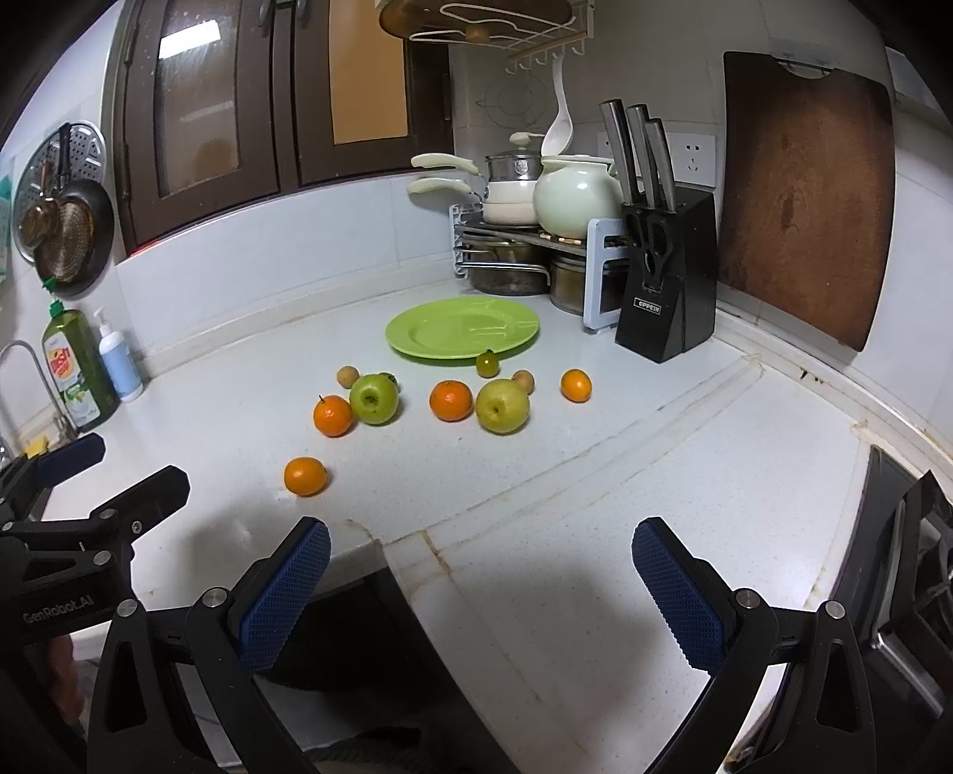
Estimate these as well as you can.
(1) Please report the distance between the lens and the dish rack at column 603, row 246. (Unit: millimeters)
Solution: 440 mm
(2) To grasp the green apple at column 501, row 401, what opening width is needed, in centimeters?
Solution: 4.9 cm
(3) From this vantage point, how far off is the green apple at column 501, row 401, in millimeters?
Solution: 323 mm
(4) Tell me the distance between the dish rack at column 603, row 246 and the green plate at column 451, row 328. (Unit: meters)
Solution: 0.254 m
